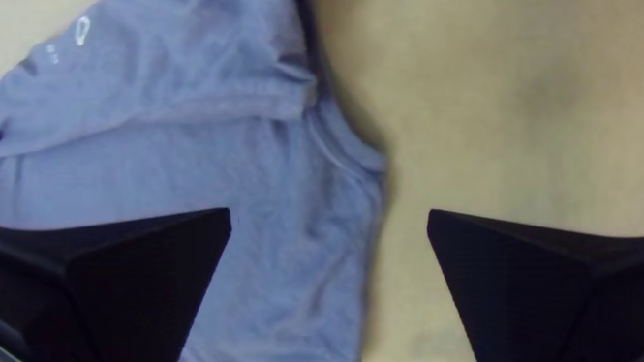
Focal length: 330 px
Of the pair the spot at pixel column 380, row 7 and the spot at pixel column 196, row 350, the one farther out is the spot at pixel column 196, row 350.
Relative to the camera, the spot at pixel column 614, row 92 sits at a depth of 14 centimeters.
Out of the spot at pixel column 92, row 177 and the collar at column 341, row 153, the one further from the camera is the spot at pixel column 92, row 177.
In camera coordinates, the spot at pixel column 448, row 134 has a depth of 17 centimeters.
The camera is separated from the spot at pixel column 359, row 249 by 19 centimeters.
